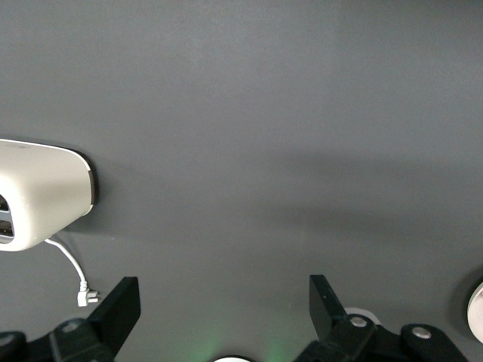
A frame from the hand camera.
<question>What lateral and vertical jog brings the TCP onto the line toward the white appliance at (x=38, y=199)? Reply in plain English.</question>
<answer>0.290m to the left and 0.017m up to line up with the white appliance at (x=38, y=199).</answer>
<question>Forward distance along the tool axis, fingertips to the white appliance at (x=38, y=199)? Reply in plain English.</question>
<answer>0.261m more.</answer>
